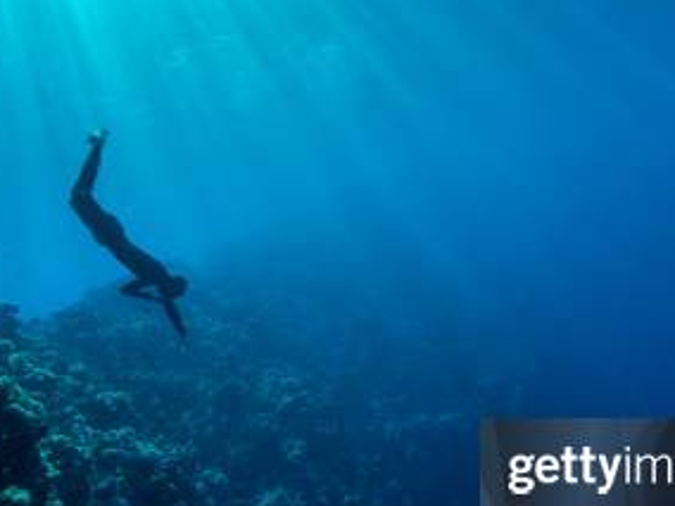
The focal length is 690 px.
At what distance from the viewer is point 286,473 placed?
741 inches

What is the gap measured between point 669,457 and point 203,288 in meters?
28.7

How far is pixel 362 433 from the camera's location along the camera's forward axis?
2235 cm

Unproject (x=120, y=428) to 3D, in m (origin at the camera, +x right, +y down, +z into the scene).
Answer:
(-5.52, 4.53, 17.20)

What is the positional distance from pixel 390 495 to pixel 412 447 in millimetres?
2372

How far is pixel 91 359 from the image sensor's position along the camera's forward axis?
2323 cm

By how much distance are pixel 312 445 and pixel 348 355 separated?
9.24 m

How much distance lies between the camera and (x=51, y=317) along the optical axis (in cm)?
2774

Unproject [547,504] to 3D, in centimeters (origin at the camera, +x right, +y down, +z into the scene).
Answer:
(229, 275, 718)

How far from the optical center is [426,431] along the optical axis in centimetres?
2260

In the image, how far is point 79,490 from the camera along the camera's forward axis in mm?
11384

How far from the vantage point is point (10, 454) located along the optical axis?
8.75m

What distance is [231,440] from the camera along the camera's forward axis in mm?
19807

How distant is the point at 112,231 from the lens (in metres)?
12.2

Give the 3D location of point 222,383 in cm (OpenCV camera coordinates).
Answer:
(-374, 433, 2213)
